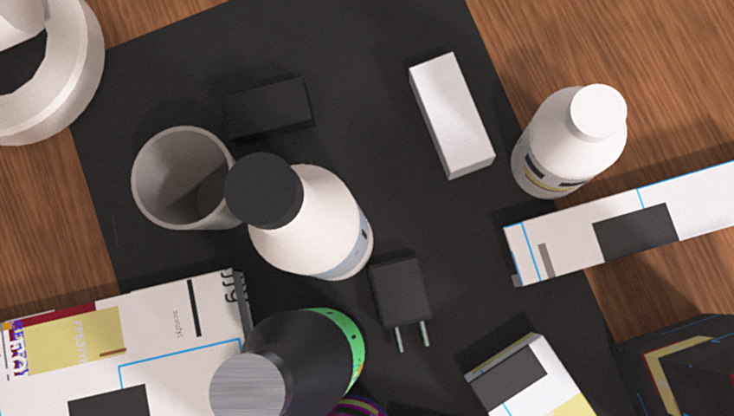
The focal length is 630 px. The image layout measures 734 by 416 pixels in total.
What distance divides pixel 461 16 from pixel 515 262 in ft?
0.660

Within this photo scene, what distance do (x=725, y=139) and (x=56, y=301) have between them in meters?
0.524

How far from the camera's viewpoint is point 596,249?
1.416ft

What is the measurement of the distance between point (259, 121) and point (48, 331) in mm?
216

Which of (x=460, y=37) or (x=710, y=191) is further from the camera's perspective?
(x=460, y=37)

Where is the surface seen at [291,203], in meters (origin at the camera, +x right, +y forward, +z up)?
(-0.030, 0.253, 0.002)

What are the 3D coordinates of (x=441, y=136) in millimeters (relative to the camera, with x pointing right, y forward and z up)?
(53, 456, 51)

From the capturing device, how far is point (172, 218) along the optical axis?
428mm

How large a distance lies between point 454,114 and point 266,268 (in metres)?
0.183

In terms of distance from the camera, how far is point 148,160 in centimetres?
41.8

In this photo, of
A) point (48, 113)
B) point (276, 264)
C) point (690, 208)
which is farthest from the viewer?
point (48, 113)

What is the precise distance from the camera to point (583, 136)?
350 millimetres

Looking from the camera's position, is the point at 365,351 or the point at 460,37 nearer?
the point at 365,351

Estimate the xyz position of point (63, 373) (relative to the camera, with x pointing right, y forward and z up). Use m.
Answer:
(-0.217, 0.454, -0.119)

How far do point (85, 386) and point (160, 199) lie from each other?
0.481 feet

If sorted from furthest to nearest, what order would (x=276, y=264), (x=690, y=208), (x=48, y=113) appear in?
1. (x=48, y=113)
2. (x=690, y=208)
3. (x=276, y=264)

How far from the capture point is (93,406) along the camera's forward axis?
0.449 m

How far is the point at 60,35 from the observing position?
1.598 feet

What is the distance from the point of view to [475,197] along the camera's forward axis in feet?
1.574

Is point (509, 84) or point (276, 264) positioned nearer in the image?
point (276, 264)

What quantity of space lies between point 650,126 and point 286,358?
347 millimetres

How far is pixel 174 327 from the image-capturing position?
1.485ft

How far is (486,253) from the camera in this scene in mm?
473
